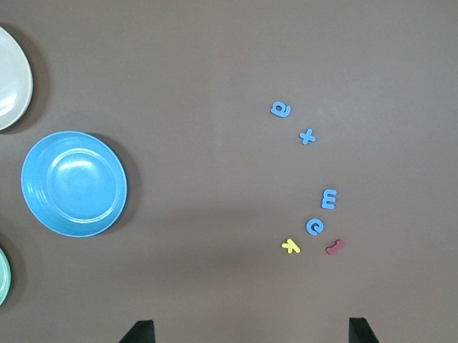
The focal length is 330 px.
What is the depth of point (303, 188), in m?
0.625
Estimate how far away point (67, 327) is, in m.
0.683
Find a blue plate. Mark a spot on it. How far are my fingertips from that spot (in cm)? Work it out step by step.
Where the fingertips would meet: at (252, 324), depth ≈ 16.4 cm
Blue plate: at (72, 176), depth ≈ 61.9 cm
Ahead = object depth - fingertip depth = 61.9 - 16.4 = 45.5 cm
Right of the fingertips ≈ -37.1 cm
Down from the fingertips ≈ -11.5 cm
Distance = √(ahead² + right² + down²) = √(45.5² + (-37.1)² + (-11.5)²) = 59.8 cm
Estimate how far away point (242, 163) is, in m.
0.620
